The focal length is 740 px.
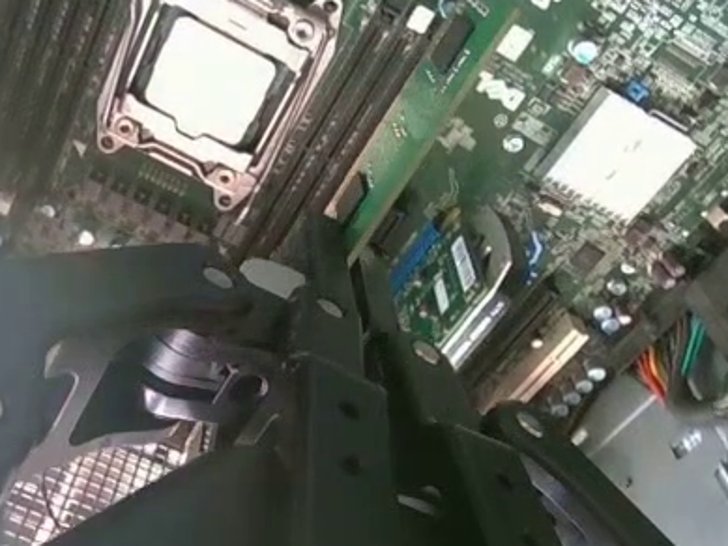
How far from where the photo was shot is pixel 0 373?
7.7cm

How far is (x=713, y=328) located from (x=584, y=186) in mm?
75

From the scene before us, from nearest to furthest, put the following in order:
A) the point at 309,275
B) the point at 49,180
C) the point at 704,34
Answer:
the point at 309,275, the point at 704,34, the point at 49,180

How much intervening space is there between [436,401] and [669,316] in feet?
0.814

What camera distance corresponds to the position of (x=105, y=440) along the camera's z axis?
10.1 cm

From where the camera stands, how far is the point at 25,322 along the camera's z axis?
0.085 m

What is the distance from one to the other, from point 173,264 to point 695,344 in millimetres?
275

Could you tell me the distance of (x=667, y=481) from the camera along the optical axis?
0.323 meters

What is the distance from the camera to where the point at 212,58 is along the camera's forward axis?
0.286 metres

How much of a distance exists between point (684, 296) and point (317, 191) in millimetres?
164

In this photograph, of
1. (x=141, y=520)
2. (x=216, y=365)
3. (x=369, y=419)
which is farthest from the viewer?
(x=216, y=365)

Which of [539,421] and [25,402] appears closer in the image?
[25,402]

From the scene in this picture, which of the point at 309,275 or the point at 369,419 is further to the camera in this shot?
the point at 309,275

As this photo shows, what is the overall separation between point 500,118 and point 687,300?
0.109m

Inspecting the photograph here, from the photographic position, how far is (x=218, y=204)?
0.324m

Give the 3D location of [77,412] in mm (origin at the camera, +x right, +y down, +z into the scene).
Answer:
(-39, 19, 97)

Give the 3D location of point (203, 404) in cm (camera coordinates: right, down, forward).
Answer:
(-2.5, 2.0, 11.2)

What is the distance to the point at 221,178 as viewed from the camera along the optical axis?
31.3 centimetres

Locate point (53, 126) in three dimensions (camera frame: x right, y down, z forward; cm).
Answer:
(-13.1, -6.2, 30.3)

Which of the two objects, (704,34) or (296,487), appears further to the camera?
(704,34)

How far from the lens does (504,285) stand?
10.68 inches

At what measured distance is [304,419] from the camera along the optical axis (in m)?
0.089

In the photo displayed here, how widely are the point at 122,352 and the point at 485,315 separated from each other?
7.29 inches
